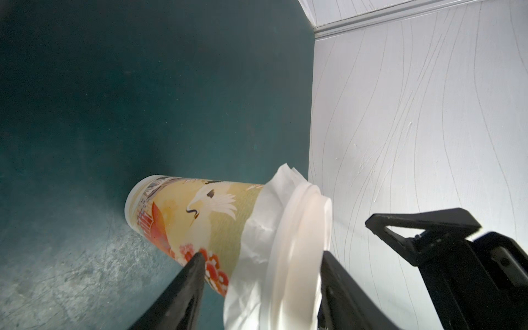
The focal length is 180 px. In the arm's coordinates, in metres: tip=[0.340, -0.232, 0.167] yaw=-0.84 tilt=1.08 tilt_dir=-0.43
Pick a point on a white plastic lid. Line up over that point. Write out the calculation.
White plastic lid: at (302, 228)
Where the gripper would land: (262, 265)
Error right in the image ≈ 0.007 m
Error up in the image ≈ 0.020 m
Image right, in the arm's axes = (cos(yaw), sin(yaw)) = (cos(-0.84), sin(-0.84)) = (0.667, -0.745)
Image up, in the arm's axes = (-sin(yaw), cos(yaw)) = (0.745, 0.667)
Move = error right × image right + error up × image up = 0.007 × (0.667, -0.745) + 0.020 × (0.745, 0.667) = (0.020, 0.008) m
New position = tip + move = (0.340, -0.232) + (0.020, 0.008) = (0.360, -0.224) m
Length of the move = √(0.020² + 0.008²) = 0.022 m
Already lined up (within 0.02 m)? 0.022 ≥ 0.02, so no
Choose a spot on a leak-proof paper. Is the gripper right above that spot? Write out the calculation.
Leak-proof paper: at (257, 228)
Where the gripper would land: (262, 265)
Error right in the image ≈ -0.002 m
Error up in the image ≈ 0.020 m
Image right, in the arm's axes = (cos(yaw), sin(yaw)) = (cos(-0.84), sin(-0.84)) = (0.667, -0.745)
Image up, in the arm's axes = (-sin(yaw), cos(yaw)) = (0.745, 0.667)
Move = error right × image right + error up × image up = -0.002 × (0.667, -0.745) + 0.020 × (0.745, 0.667) = (0.014, 0.015) m
New position = tip + move = (0.340, -0.232) + (0.014, 0.015) = (0.354, -0.217) m
Length of the move = √(0.014² + 0.015²) = 0.021 m
Lined up (within 0.02 m)? 0.021 ≥ 0.02, so no
